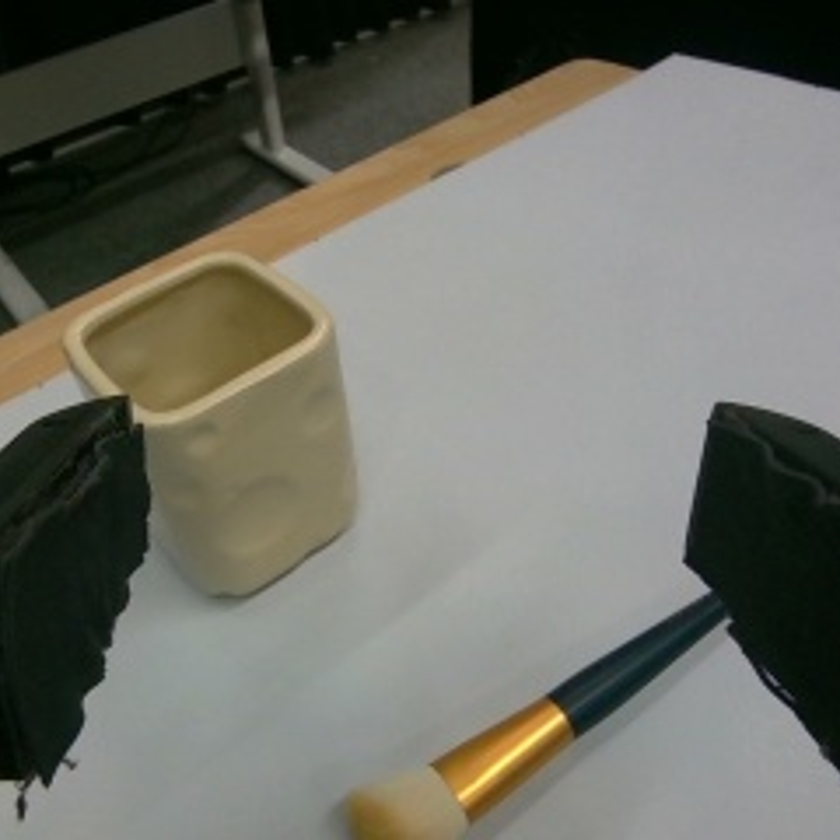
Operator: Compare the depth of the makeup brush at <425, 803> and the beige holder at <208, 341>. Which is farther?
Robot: The beige holder.
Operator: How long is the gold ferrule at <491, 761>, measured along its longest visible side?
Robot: Approx. 1.8 inches.
